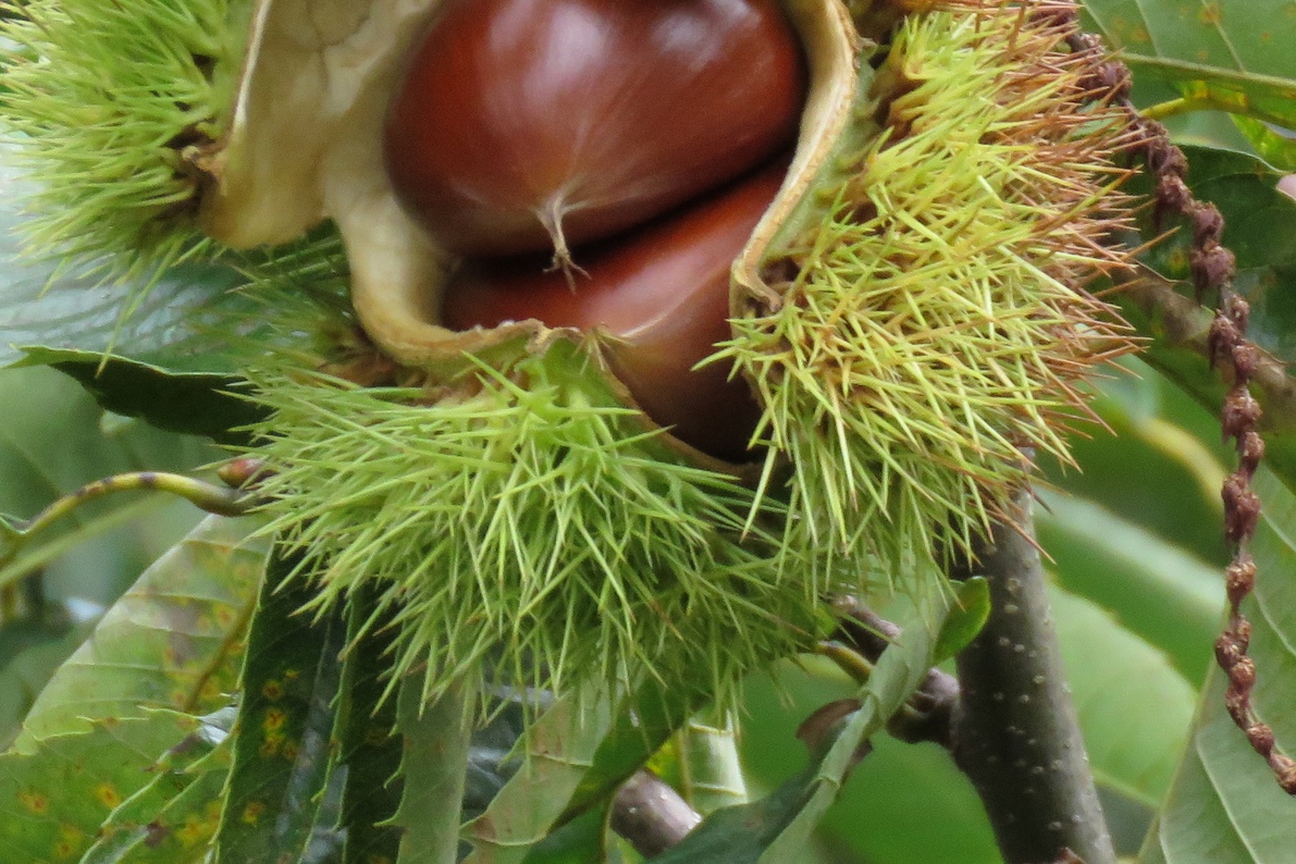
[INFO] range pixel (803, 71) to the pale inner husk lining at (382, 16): 3.4 centimeters
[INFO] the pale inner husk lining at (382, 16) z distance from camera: 23.0 centimeters
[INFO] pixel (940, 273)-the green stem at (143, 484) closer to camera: pixel (940, 273)
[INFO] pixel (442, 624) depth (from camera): 21.0 centimeters
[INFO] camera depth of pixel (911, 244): 20.8 centimeters
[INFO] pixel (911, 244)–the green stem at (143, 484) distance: 8.3 centimeters
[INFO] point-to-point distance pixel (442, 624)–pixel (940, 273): 4.3 centimeters
